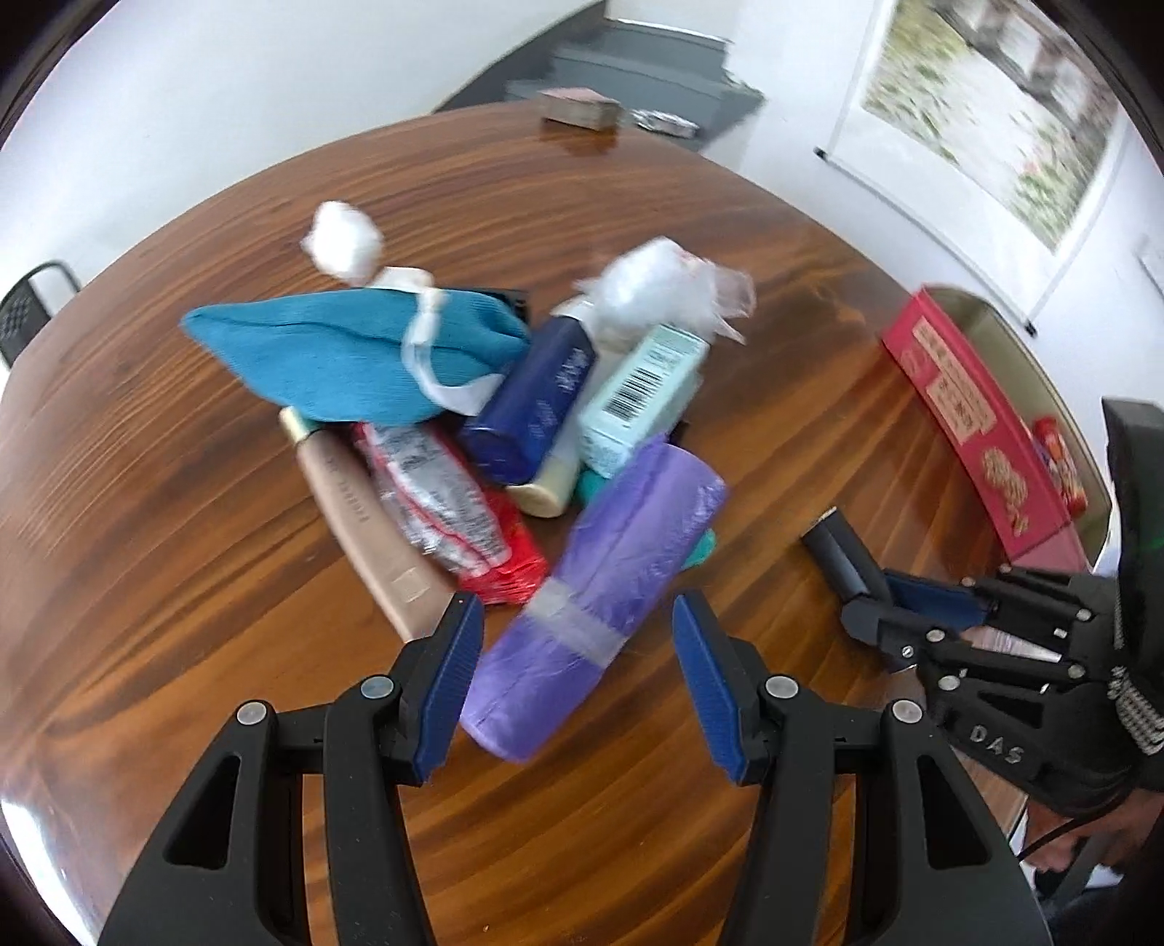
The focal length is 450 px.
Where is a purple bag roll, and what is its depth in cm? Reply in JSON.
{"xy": [632, 540], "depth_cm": 12.9}
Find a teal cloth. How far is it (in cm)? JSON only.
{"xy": [321, 356], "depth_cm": 12.8}
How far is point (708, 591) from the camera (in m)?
0.170
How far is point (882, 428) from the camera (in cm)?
22.8
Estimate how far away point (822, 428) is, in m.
0.220
